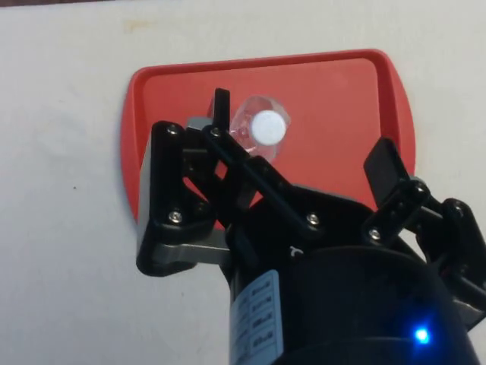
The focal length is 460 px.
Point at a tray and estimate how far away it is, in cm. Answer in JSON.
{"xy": [342, 99], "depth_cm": 64.2}
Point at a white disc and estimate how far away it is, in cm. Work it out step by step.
Position in the image: (269, 128)
Opposite edges: (250, 128), (285, 128)
Size in pixels = 285 - 250 = 35 px
True size ≈ 3.2 cm
Depth = focal length × true size / size in pixels = 460 × 3.2 / 35 = 42.1 cm
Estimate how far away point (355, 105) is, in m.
0.644
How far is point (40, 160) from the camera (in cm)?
61.3
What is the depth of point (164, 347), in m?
0.653
